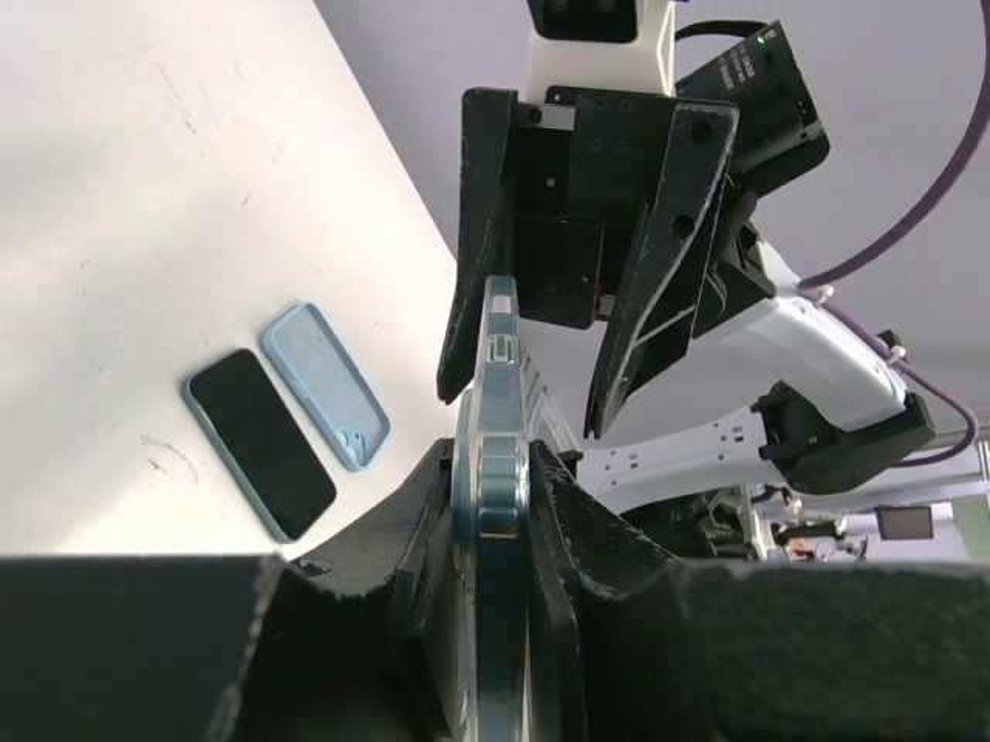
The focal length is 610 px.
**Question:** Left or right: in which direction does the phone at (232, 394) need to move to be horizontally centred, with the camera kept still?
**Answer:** right

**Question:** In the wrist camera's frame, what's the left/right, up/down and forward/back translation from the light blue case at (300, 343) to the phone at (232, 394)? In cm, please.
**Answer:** left 2.7 cm, down 4.3 cm and back 7.7 cm

